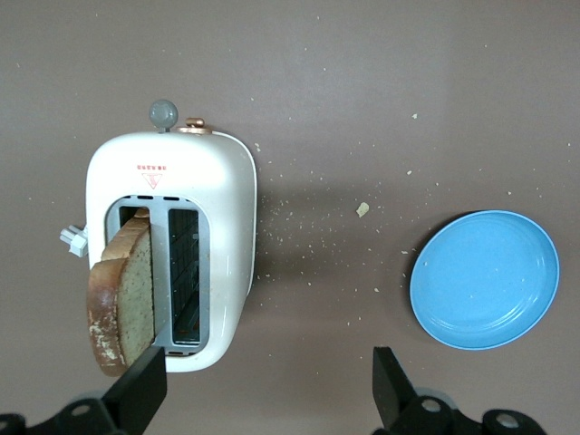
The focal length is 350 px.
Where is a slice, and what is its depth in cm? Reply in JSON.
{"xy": [120, 296], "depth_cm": 24.1}
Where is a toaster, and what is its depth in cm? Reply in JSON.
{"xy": [190, 174], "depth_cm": 28.4}
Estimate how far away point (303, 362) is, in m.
0.511
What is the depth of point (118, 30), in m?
0.404
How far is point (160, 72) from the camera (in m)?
0.416
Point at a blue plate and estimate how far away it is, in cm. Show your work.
Position in the image: (484, 280)
Endpoints: (411, 280), (557, 280)
Span in the image = 557 - 411 = 146 px
Physical span: about 19.4 cm
Depth = focal length * physical span / span in the image = 350 * 19.4 / 146 = 46.5 cm
